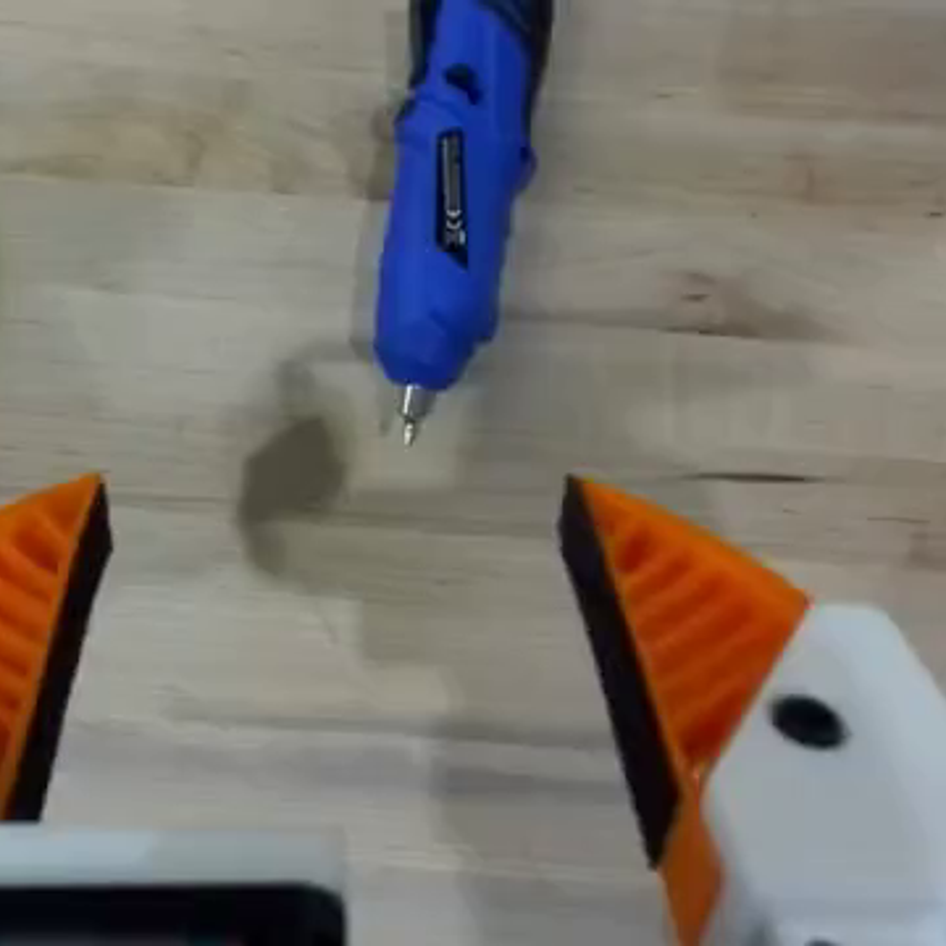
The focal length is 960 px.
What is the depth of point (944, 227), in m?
0.40
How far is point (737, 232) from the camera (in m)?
0.40
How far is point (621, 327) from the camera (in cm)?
40.6
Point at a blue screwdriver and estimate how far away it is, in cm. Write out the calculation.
Location: (474, 38)
Opposite edges: (391, 211), (508, 225)
Size in the image = √((508 − 391)² + (225 − 211)²) = 118 px
Actual size ≈ 4.6 cm
Distance = focal length × actual size ÷ size in the image = 960 × 4.6 ÷ 118 = 37.4 cm
